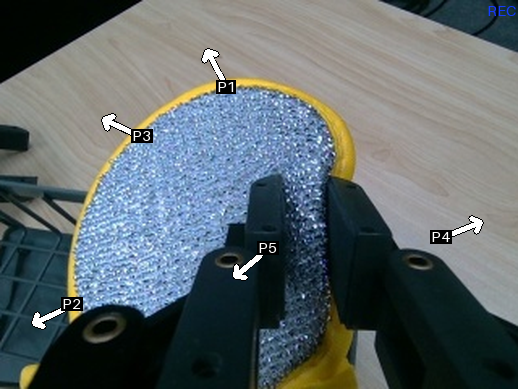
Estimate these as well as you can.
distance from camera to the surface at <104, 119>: 13.9 inches.
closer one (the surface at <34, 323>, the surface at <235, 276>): The surface at <235, 276>.
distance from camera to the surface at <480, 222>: 9.3 inches.
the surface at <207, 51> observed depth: 15.2 inches.
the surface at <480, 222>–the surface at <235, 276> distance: 9.2 inches.
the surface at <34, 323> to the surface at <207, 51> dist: 11.8 inches.
